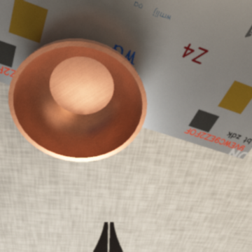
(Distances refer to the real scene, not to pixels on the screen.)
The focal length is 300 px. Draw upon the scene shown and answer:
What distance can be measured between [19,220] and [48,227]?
0.105 ft

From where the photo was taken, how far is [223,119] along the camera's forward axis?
24.8cm

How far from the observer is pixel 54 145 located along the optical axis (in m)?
0.22

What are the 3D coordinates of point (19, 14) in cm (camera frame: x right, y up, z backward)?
(-7.0, 7.3, -19.3)

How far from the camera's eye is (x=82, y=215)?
30.9cm

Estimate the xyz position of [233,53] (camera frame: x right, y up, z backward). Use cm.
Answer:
(7.6, 5.2, -21.7)

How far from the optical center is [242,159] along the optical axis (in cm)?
27.7

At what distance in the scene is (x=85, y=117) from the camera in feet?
0.77

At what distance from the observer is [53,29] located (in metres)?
0.20

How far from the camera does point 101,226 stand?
321 mm

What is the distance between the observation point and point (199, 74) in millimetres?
225

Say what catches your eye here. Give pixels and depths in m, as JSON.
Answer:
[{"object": "bowl", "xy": [77, 100], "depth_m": 0.227}]
